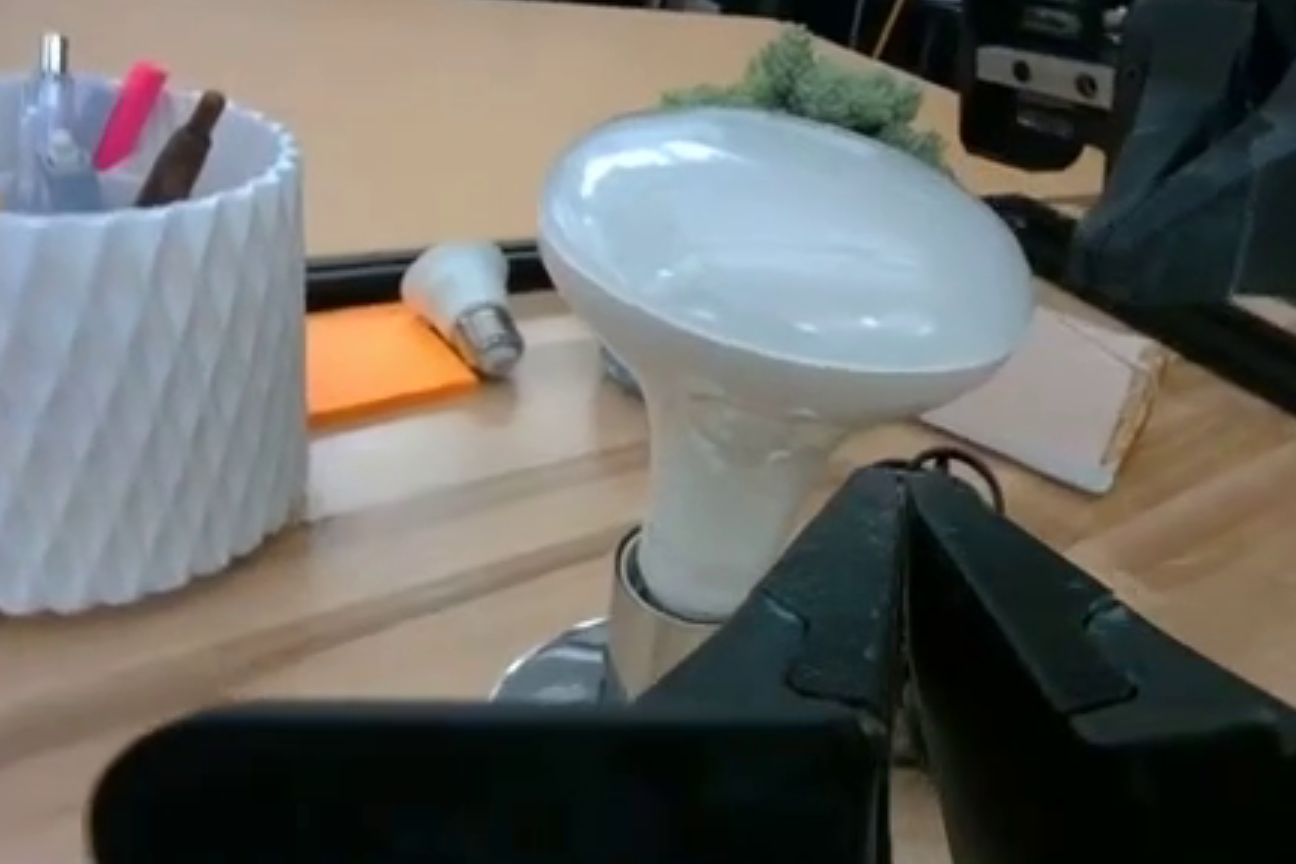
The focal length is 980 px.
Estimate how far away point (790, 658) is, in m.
0.063
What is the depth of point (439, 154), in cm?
66.9
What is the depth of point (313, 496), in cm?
33.3
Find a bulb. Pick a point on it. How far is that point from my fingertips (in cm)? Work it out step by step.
Where the fingertips would meet: pixel (876, 515), depth ≈ 11.0 cm
Bulb: pixel (454, 277), depth ≈ 42.2 cm
Forward = object depth − fingertip depth = 42.2 − 11.0 = 31.2 cm
Right of the fingertips ≈ -15.4 cm
Down from the fingertips ≈ -4.9 cm
Distance = √(forward² + right² + down²) = √(31.2² + (-15.4)² + (-4.9)²) = 35.1 cm
